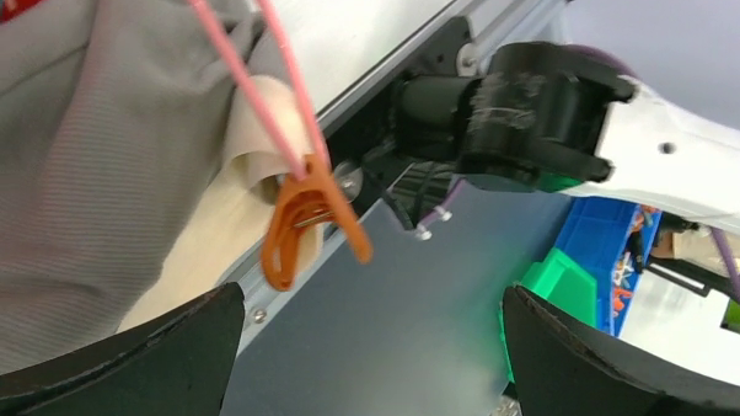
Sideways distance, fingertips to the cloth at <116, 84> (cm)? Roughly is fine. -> left: 8 centimetres
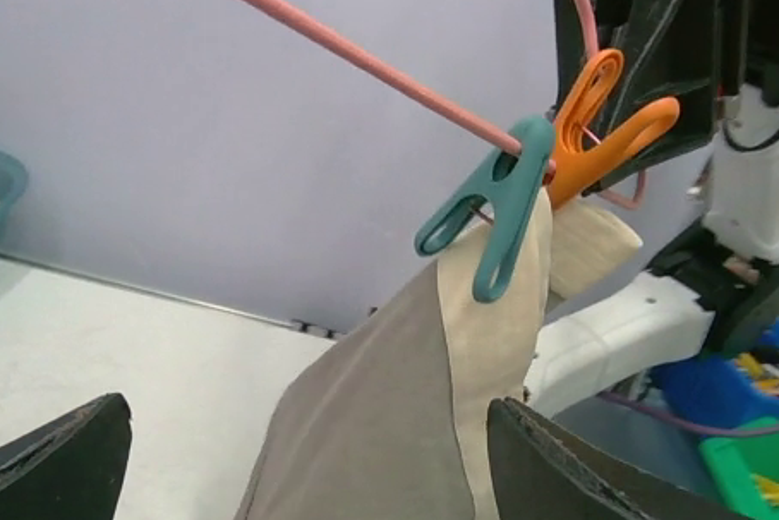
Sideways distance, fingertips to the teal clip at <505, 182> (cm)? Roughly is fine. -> right: 6 centimetres
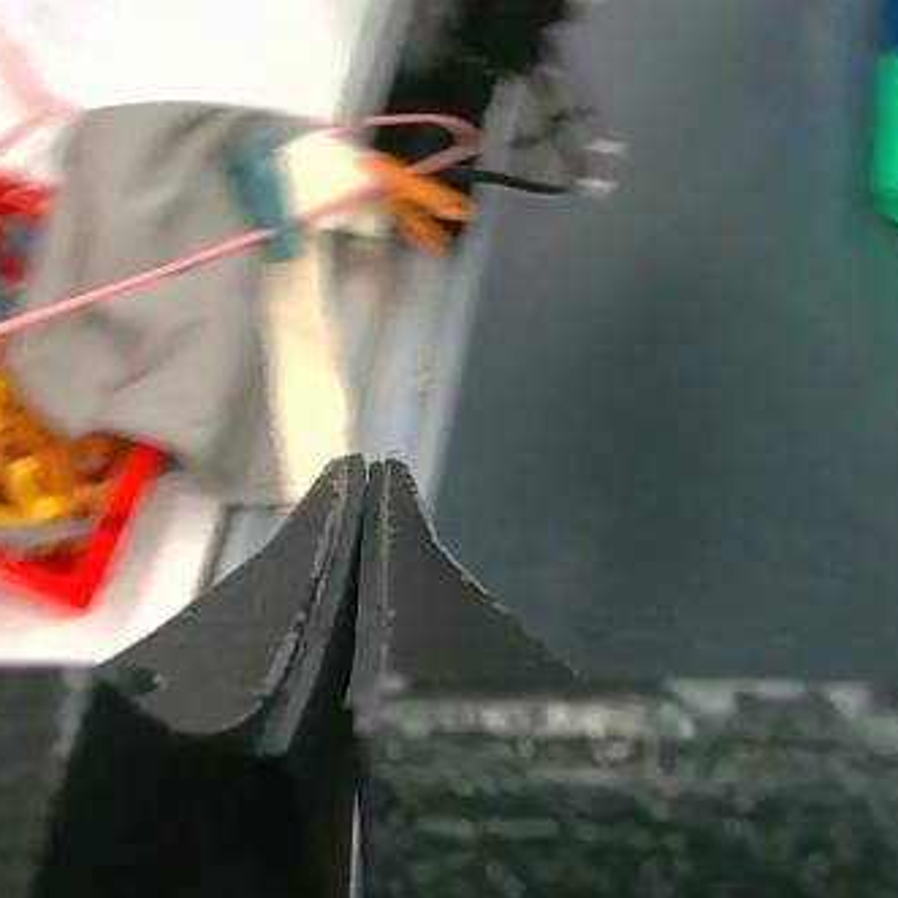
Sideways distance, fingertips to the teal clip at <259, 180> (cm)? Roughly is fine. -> left: 7 centimetres
